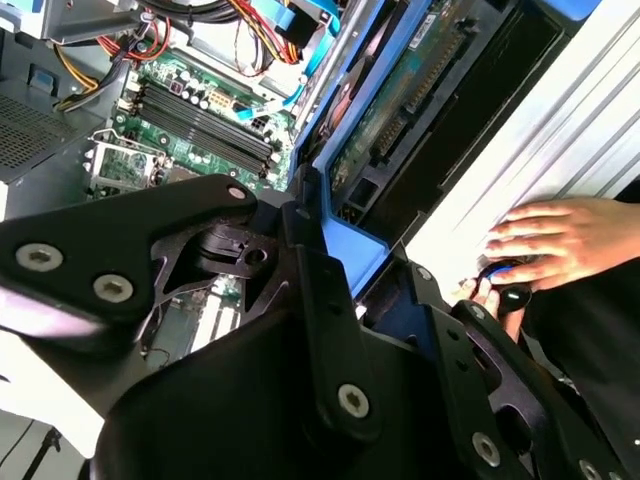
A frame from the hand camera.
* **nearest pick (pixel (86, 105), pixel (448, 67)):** pixel (448, 67)
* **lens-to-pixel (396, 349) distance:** 9.2 centimetres
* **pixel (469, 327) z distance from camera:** 11.7 centimetres
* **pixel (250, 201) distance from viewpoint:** 10.8 centimetres
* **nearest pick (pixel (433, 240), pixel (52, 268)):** pixel (52, 268)
